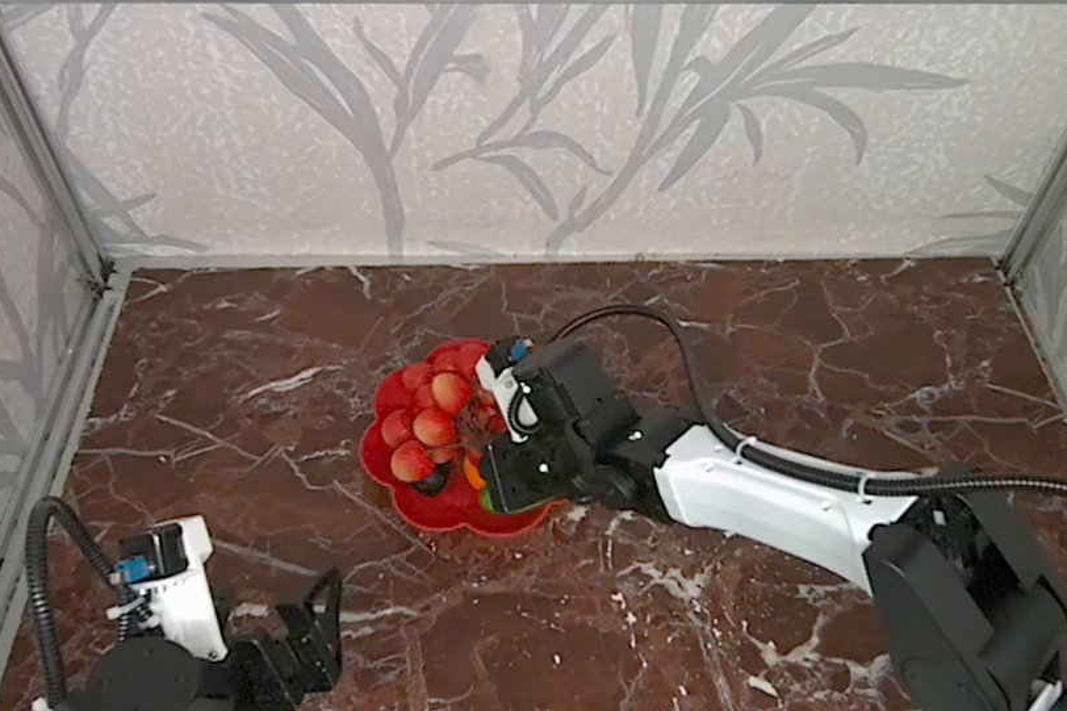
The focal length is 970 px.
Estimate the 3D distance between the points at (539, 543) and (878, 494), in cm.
48.1
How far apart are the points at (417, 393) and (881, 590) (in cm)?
54.8
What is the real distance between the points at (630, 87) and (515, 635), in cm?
60.5
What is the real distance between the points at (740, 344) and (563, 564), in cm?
36.5
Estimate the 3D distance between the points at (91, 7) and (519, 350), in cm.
58.6
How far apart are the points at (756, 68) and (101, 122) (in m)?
0.74
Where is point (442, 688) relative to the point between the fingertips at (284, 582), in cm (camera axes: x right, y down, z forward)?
10.4, 13.9, 17.4
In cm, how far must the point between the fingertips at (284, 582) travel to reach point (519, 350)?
27.8
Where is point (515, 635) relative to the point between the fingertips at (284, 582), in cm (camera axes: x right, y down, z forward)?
17.2, 10.1, 20.7
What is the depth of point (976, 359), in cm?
114.8
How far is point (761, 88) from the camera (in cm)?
109.5
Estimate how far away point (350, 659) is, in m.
0.91
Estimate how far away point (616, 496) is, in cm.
69.9
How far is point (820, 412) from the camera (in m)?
1.09
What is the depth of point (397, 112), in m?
1.11
